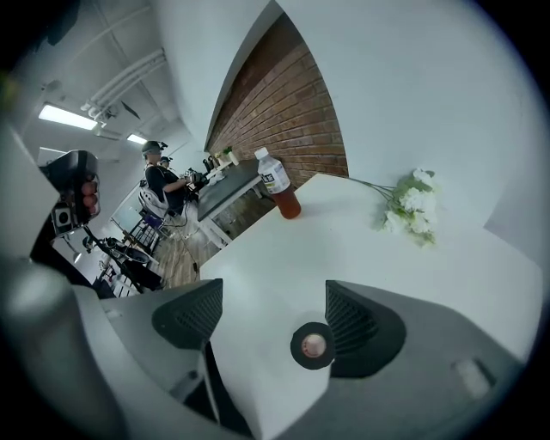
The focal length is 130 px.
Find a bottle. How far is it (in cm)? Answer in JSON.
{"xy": [271, 172], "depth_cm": 29.0}
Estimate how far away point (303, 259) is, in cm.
28.6
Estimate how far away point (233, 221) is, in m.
1.717
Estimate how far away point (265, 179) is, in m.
0.305
